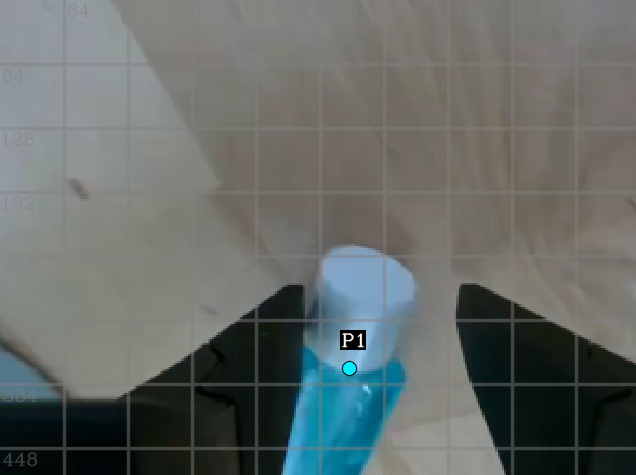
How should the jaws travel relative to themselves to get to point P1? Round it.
left 1 cm, then down 2 cm, then forward 0 cm
